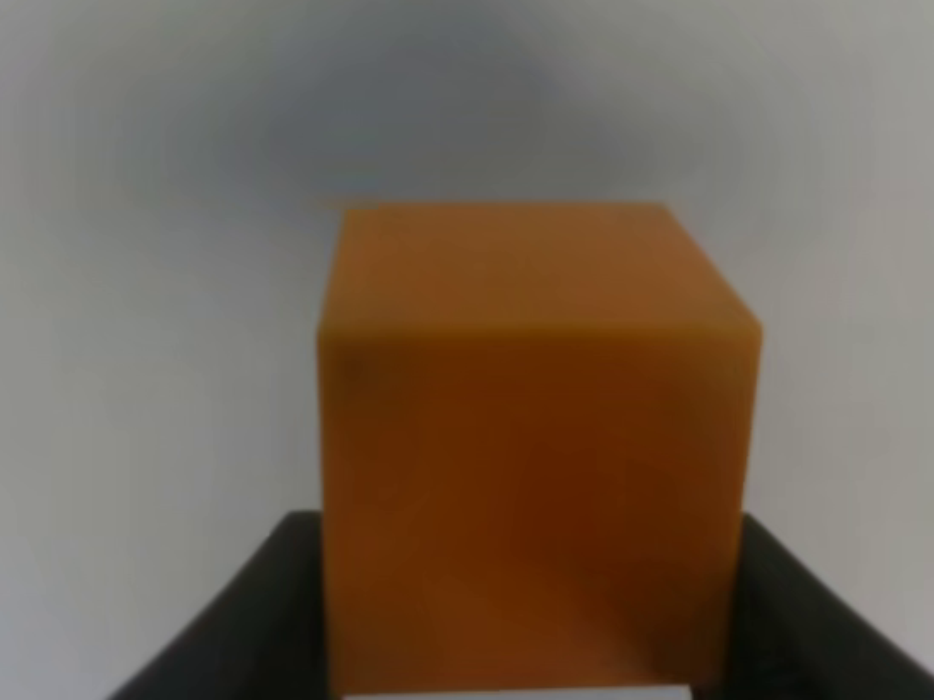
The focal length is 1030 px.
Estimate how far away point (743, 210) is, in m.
0.17
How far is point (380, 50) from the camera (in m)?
0.16
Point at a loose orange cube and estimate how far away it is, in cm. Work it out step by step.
Position in the image: (530, 445)
Edge pixels: (322, 451), (749, 444)
Span in the image = √((749 - 322)² + (451 - 444)²) = 427 px
Physical span ≈ 3.9 cm
Distance = focal length · physical span / span in the image = 1030 · 3.9 / 427 = 9.4 cm
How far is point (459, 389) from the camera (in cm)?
9.2
